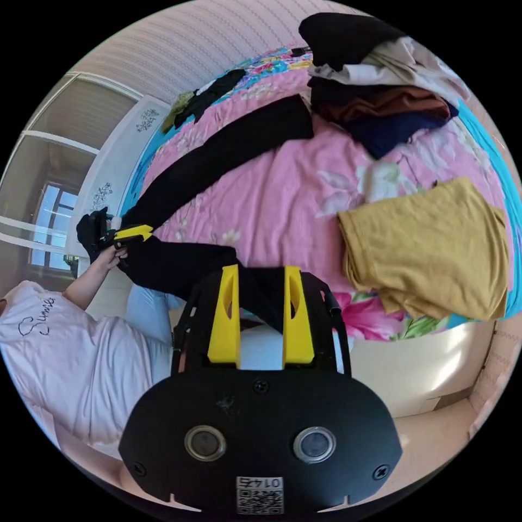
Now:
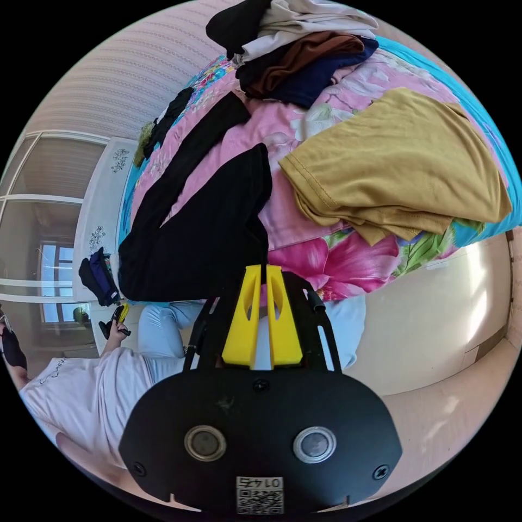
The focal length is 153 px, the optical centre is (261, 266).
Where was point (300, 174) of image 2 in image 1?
[358, 240]
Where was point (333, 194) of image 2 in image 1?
[379, 272]
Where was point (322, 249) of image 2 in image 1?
[346, 300]
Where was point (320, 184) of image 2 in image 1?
[372, 260]
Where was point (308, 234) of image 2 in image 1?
[339, 286]
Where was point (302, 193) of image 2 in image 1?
[353, 260]
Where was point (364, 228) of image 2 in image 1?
[387, 300]
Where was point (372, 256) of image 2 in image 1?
[382, 317]
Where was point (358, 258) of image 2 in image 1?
[371, 315]
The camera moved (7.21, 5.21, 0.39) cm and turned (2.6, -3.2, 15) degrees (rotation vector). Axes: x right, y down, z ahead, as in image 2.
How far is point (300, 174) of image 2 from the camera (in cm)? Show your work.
Same point in image 1: (358, 240)
Lens distortion: too large to triangulate
Depth ≈ 15.7 cm
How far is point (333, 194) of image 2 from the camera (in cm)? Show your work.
Same point in image 1: (379, 272)
Lens distortion: too large to triangulate
Depth ≈ 13.9 cm
